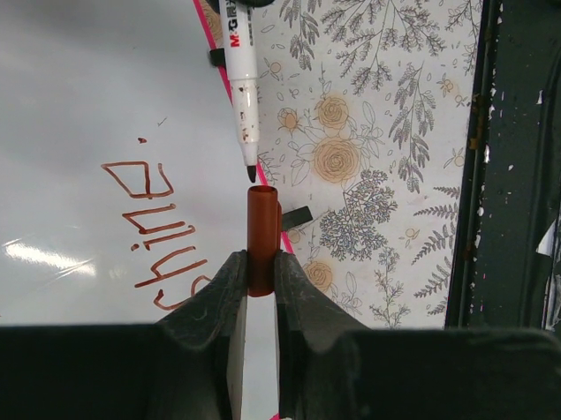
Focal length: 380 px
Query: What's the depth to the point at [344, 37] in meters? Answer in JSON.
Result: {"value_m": 0.329}
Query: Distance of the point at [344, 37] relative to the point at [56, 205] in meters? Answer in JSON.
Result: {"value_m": 0.261}
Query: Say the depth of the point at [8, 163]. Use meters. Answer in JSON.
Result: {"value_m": 0.209}
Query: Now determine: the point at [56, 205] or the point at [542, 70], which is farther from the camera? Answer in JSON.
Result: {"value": "point at [542, 70]"}
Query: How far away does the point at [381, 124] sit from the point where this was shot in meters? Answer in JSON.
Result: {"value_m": 0.330}
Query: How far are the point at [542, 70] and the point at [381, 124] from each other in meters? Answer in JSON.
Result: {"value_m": 0.133}
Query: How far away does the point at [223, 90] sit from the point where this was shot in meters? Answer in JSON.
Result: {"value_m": 0.311}
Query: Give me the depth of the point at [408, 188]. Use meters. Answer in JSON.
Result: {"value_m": 0.331}
